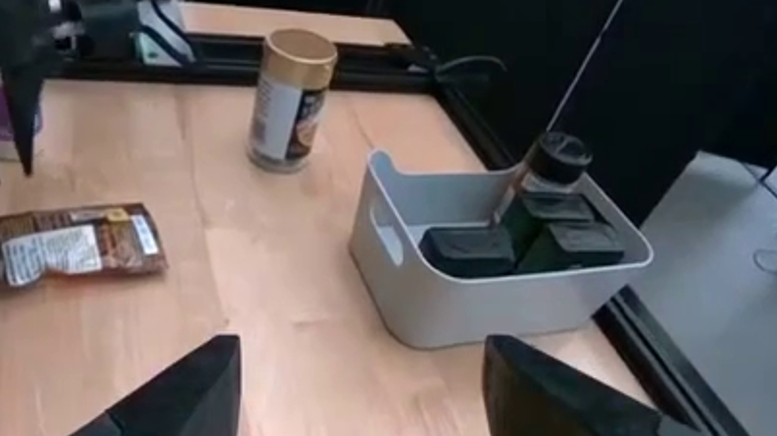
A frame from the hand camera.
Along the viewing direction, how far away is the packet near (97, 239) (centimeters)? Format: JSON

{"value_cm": 44.0}

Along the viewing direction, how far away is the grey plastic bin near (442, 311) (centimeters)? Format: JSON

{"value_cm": 42.1}

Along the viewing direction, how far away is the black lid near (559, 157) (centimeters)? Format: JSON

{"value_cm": 47.4}

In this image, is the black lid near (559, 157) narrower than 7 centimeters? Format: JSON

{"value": true}

